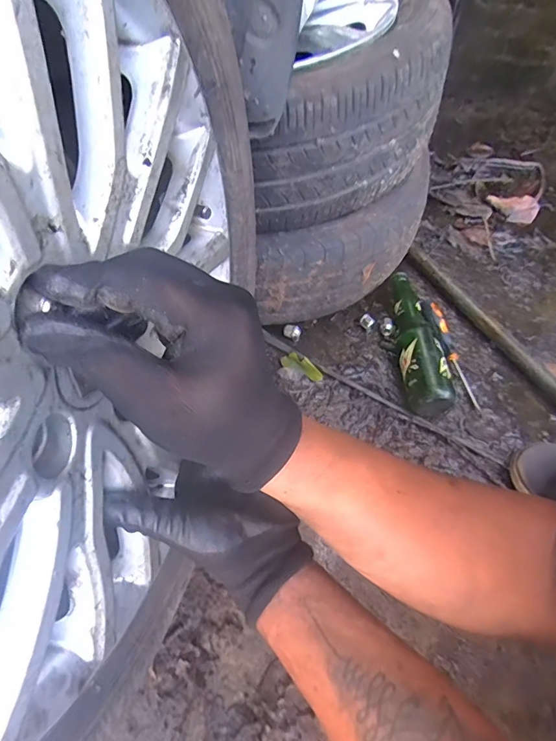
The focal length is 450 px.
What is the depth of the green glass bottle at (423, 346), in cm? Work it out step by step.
Endpoints: (403, 273), (432, 418)
Real span: about 22.8 cm
Span in pixels = sqrt((432 - 403)^2 + (418 - 273)^2) = 148 px
Depth = focal length * real span / span in pixels = 450 * 22.8 / 148 = 69.3 cm
